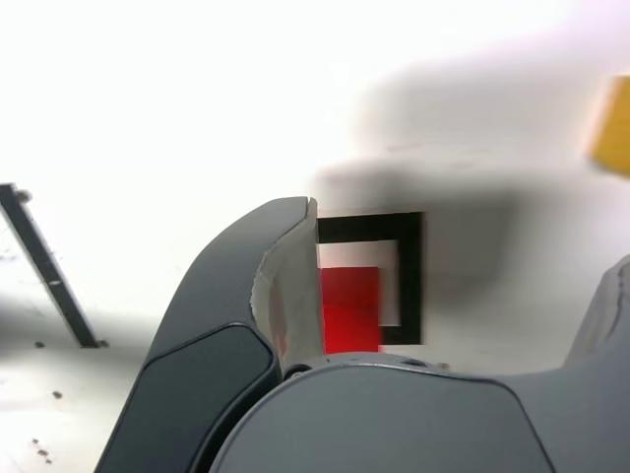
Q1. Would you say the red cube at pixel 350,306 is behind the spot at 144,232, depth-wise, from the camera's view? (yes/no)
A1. No

